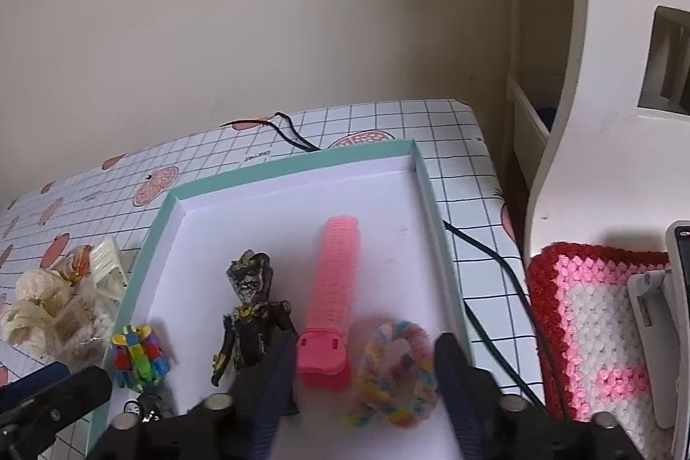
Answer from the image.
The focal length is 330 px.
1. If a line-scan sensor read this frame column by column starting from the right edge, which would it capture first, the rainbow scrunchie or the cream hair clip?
the rainbow scrunchie
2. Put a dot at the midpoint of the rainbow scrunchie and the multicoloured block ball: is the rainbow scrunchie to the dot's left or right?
right
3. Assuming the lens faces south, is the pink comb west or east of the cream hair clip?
west
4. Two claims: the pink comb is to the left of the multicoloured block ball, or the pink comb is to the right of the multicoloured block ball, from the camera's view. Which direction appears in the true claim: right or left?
right
